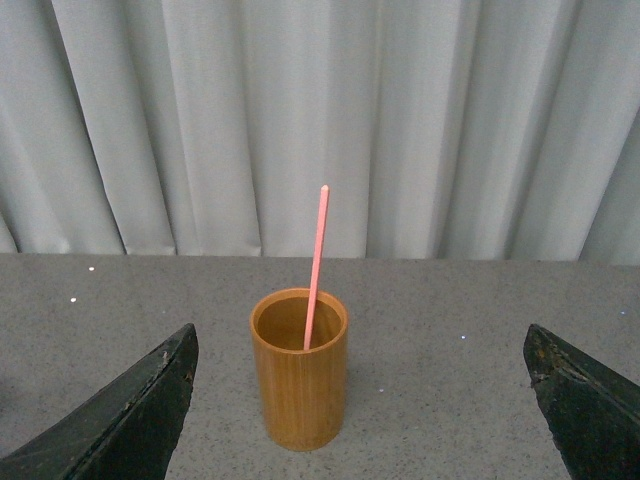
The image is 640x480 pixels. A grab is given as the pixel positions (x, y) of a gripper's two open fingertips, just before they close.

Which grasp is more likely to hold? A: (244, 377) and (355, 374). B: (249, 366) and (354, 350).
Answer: B

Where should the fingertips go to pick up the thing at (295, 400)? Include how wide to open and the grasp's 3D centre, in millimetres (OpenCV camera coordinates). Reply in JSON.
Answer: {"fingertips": [[248, 338], [350, 335]], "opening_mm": 90, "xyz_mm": [-18, 82, 353]}

